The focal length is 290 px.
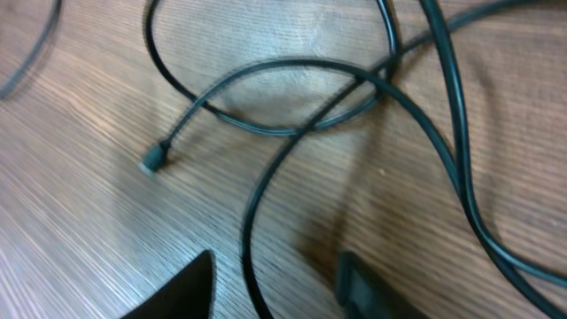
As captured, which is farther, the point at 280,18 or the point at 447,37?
the point at 280,18

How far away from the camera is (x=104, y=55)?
0.618 ft

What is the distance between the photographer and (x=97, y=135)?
181 mm

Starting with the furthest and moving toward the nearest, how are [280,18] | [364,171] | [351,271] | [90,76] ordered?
[90,76]
[280,18]
[364,171]
[351,271]

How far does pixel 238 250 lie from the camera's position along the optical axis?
0.407 feet

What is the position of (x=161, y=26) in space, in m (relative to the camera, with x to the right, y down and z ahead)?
(-0.070, -0.077, 0.167)

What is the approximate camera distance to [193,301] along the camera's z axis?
71 millimetres

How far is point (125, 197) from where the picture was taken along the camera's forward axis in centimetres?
16.1

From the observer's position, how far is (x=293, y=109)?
121mm

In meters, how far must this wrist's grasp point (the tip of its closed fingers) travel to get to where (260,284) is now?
0.030

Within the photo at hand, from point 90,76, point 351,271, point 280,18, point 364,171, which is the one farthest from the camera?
point 90,76

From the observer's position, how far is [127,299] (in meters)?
0.150

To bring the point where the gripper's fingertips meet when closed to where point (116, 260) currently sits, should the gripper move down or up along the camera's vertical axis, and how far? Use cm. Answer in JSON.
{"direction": "down", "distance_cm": 2.1}

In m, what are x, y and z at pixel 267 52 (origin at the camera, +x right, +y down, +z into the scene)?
(-0.006, -0.049, 0.131)

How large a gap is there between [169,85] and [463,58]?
0.137m

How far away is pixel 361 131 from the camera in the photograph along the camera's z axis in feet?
0.354

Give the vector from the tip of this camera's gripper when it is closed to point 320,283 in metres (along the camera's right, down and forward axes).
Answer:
(0.015, 0.012, 0.012)

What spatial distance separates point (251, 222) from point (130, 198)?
7.9 cm

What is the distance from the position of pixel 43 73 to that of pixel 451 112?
27.8 centimetres

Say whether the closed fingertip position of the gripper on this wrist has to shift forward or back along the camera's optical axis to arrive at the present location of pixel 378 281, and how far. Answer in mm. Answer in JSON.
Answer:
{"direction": "back", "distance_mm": 24}

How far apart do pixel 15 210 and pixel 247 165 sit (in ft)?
0.676

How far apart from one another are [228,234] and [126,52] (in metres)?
0.134

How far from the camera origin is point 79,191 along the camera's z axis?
18.1 centimetres

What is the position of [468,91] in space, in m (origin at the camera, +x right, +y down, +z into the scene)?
(0.062, -0.022, 0.094)

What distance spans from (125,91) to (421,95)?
0.533ft

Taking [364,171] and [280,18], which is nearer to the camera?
[364,171]

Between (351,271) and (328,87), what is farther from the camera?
(328,87)
